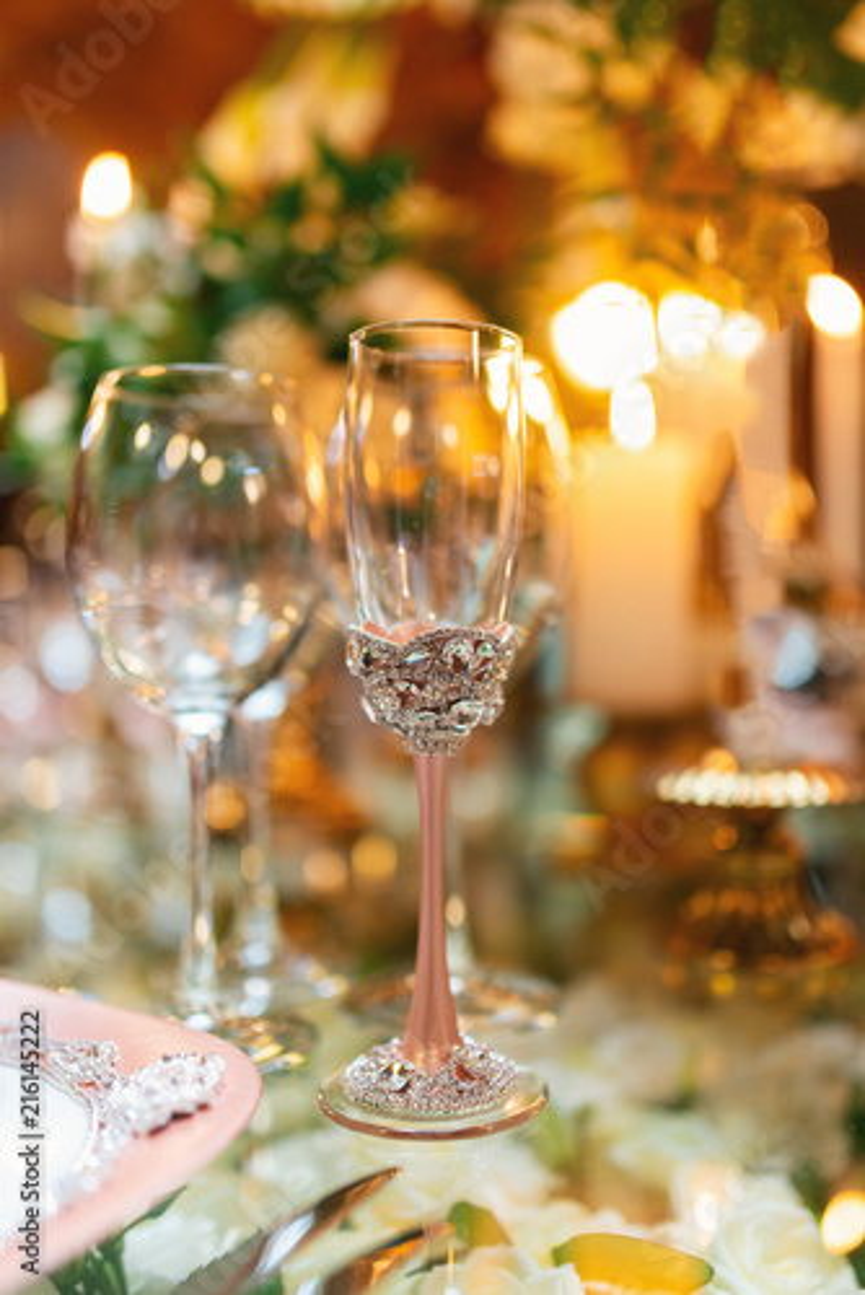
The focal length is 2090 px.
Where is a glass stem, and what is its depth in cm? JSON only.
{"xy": [431, 928], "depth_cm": 61.3}
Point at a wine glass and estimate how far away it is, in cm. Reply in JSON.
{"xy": [436, 664], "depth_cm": 59.5}
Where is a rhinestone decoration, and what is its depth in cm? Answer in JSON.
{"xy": [426, 1086], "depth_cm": 59.5}
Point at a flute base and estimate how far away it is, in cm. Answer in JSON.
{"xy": [433, 1094], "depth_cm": 59.3}
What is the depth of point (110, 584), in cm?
68.1
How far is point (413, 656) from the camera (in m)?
0.595
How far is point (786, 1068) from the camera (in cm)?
64.6
